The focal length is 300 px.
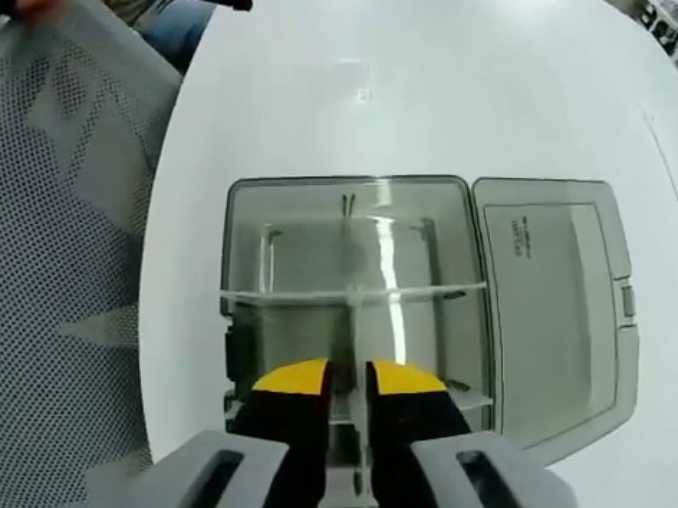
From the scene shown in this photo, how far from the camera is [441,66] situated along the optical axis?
0.22m

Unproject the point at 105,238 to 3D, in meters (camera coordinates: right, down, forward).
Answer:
(-0.169, -0.007, 0.173)

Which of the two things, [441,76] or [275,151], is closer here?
[275,151]

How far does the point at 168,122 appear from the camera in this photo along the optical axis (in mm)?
217

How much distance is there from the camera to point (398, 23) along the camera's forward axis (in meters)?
0.23

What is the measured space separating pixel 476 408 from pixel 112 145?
0.28 meters

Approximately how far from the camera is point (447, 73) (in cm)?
21.6

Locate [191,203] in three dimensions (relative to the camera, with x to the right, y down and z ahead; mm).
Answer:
(-98, -32, 183)

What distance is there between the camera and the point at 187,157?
7.56 inches

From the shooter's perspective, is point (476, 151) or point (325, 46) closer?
point (476, 151)

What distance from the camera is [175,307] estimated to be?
16.6 cm

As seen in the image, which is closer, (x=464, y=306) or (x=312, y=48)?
(x=464, y=306)

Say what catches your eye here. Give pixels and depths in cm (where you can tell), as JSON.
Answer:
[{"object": "thin clear divider", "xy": [358, 333]}, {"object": "white counter", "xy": [430, 49], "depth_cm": 22.4}, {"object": "mesh chair", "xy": [28, 307]}, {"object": "clear box", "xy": [286, 253]}]

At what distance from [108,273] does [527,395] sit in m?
0.27

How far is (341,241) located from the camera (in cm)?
17.7

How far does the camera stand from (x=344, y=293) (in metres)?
0.17

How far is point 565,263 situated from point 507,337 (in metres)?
0.06

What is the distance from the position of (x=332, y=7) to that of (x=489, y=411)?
0.36 metres
